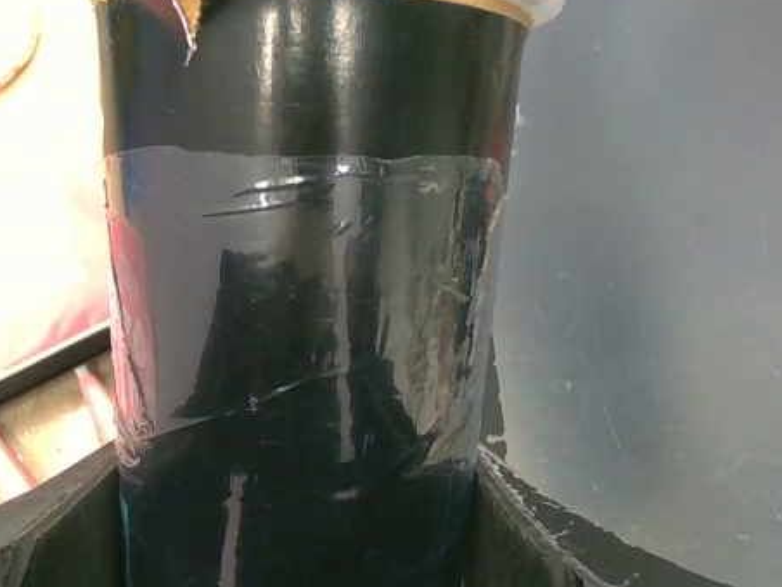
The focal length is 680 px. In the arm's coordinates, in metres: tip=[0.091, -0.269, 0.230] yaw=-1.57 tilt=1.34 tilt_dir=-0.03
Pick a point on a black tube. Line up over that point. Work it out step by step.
Black tube: pixel (310, 130)
Going straight down, the gripper lands at: (300, 454)
Offset right in the image ~ -0.008 m
Offset up in the image ~ 0.011 m
Image right, in the arm's axes = (cos(yaw), sin(yaw)) = (cos(-1.57), sin(-1.57)) = (0.001, -1.000)
Image up, in the arm's axes = (-sin(yaw), cos(yaw)) = (1.000, 0.001)
Move = offset right * image right + offset up * image up = -0.008 * (0.001, -1.000) + 0.011 * (1.000, 0.001) = (0.011, 0.008) m
Target = tip + move = (0.091, -0.269) + (0.011, 0.008) = (0.102, -0.261) m
Distance to move = sqrt(0.011**2 + 0.008**2) = 0.014 m
Lined up to begin with (within 0.02 m)? 0.014 < 0.02, so yes
